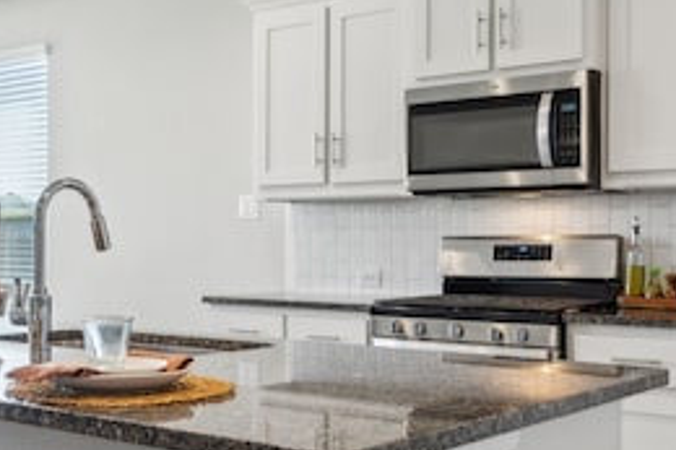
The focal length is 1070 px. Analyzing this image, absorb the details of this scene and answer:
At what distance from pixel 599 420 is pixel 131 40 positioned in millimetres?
4365

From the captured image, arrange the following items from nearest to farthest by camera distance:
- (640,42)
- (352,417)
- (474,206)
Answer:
(352,417) → (640,42) → (474,206)

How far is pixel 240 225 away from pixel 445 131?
1496mm

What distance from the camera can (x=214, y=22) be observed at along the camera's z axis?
5.47 metres

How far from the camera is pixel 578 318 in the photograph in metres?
3.68

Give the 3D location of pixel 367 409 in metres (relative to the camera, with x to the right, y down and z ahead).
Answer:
(0.04, 0.27, 1.55)

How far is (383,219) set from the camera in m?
4.84

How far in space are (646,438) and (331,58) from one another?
201 centimetres

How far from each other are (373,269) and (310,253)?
348 mm

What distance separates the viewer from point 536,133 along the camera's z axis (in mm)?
3968

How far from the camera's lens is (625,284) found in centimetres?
411

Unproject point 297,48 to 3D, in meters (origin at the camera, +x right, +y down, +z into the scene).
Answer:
(-0.18, -0.77, 4.70)

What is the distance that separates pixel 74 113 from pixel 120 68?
1.48 ft

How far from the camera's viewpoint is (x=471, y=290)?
4493 millimetres

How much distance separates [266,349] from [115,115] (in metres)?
3.78

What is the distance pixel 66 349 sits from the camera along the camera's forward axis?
243 cm

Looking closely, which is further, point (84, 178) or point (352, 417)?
point (84, 178)

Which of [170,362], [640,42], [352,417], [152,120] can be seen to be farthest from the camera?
[152,120]

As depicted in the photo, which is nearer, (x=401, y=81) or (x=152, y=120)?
(x=401, y=81)

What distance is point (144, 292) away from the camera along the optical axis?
18.9ft

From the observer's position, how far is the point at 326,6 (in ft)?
15.2

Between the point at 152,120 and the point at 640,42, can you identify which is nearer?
the point at 640,42

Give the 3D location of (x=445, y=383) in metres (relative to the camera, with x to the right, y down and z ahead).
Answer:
(0.18, 0.27, 1.84)
